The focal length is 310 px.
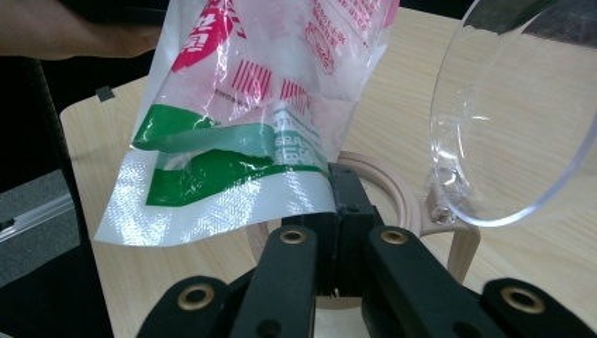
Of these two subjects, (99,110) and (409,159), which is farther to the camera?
(99,110)

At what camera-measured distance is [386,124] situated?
326 mm

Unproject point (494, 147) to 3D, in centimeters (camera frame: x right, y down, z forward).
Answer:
(8.1, -0.9, 12.6)

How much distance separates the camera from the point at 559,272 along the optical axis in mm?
196

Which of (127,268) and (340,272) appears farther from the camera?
(127,268)

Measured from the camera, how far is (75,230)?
1107 millimetres

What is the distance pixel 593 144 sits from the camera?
6.2cm

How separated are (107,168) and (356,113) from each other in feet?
0.92

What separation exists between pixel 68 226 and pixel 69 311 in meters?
1.03

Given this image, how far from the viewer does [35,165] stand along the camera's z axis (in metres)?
1.07

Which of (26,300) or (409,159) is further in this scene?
(26,300)

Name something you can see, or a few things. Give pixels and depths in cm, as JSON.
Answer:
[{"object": "lid", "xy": [507, 111], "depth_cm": 12.3}]

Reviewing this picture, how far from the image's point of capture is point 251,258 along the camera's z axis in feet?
0.75

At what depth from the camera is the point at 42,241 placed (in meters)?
1.09

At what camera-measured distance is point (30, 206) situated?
1.21 metres

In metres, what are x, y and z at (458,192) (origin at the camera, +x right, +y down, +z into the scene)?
(0.064, 0.009, 0.122)

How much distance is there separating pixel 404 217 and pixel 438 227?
15 millimetres

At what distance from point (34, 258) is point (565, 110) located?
4.596 feet
